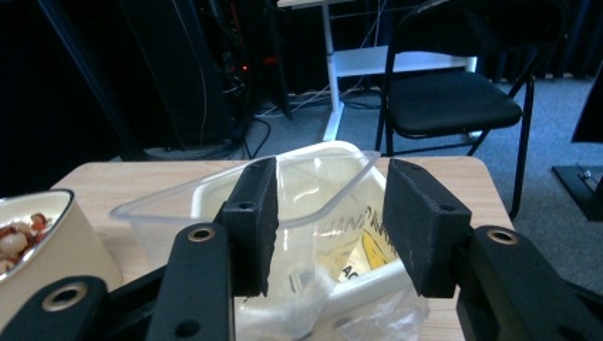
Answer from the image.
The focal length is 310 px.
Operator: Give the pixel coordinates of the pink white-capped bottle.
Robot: I can't find the pink white-capped bottle in this picture.
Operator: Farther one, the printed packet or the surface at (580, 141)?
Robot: the surface at (580, 141)
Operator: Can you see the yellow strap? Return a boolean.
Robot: false
